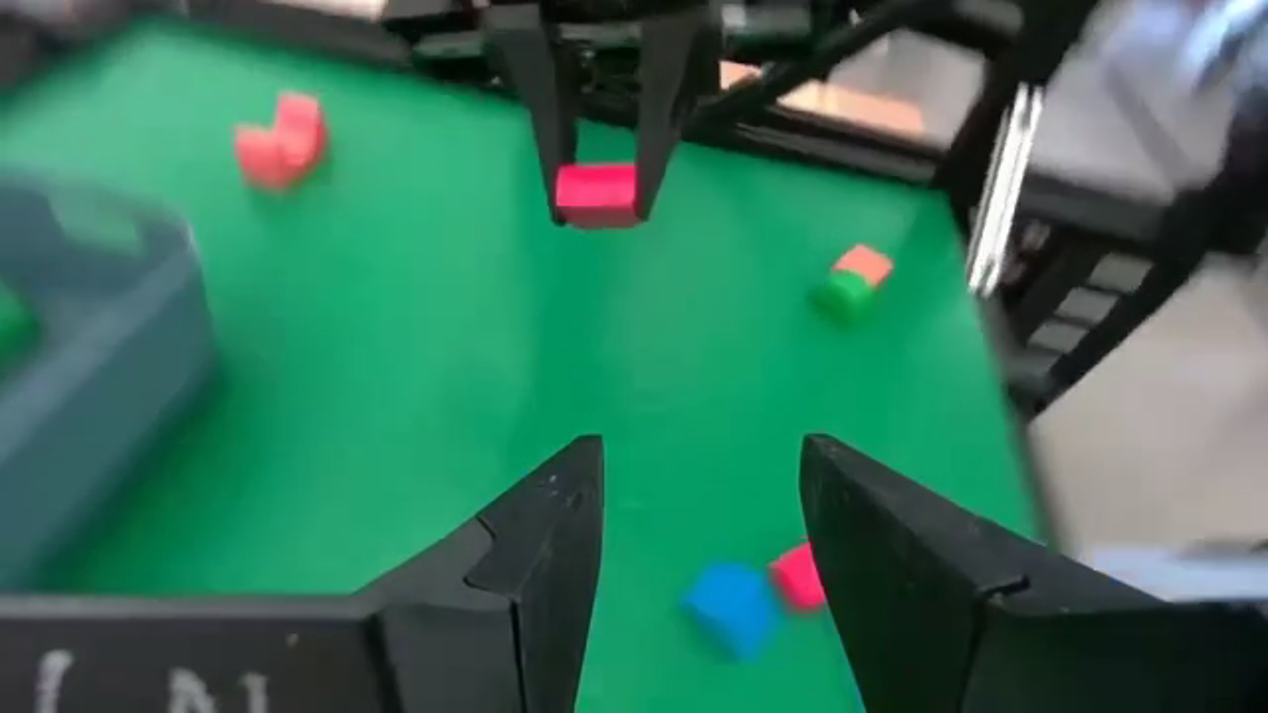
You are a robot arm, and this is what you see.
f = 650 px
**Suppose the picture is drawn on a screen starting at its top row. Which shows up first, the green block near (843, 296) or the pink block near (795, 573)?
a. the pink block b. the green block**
b.

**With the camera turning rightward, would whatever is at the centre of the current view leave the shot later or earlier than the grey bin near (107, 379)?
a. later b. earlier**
a.

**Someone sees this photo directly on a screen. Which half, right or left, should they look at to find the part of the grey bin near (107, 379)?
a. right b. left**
b.

